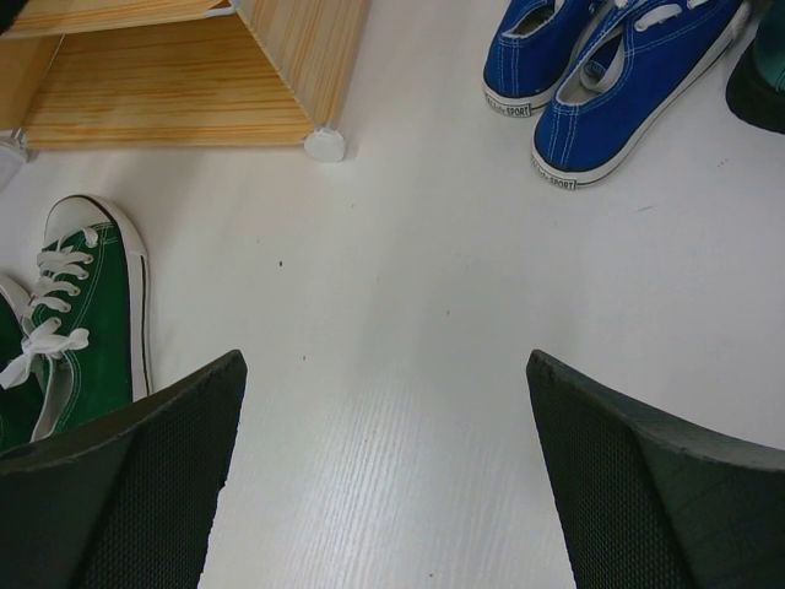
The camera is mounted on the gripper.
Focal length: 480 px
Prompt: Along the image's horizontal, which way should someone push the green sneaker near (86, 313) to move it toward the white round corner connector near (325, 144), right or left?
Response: Right

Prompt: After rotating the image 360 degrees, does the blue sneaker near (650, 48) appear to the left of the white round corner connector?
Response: No

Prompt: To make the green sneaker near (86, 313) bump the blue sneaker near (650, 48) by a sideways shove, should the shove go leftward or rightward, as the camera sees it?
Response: Rightward

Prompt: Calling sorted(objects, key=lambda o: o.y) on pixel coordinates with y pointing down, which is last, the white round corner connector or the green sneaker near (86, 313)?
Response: The green sneaker

